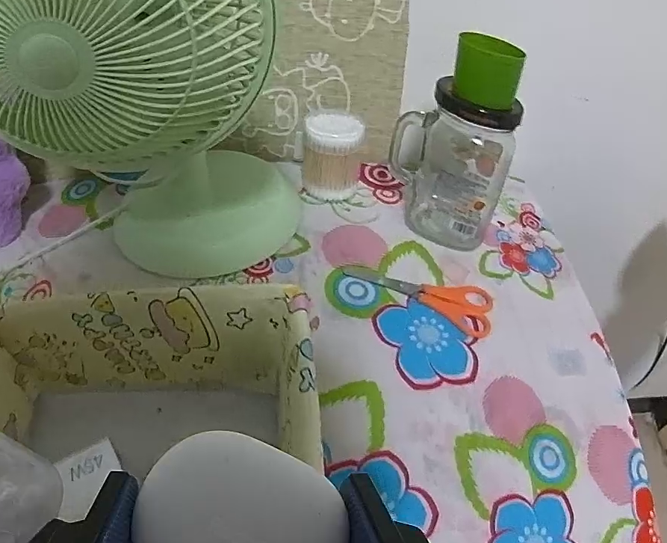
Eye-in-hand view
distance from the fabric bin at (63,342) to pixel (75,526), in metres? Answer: 0.185
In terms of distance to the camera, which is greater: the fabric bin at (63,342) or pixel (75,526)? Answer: fabric bin at (63,342)
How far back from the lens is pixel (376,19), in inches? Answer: 15.7
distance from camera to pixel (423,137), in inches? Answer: 14.6
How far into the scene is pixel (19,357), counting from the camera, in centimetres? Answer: 23.3
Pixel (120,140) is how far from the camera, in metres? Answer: 0.236
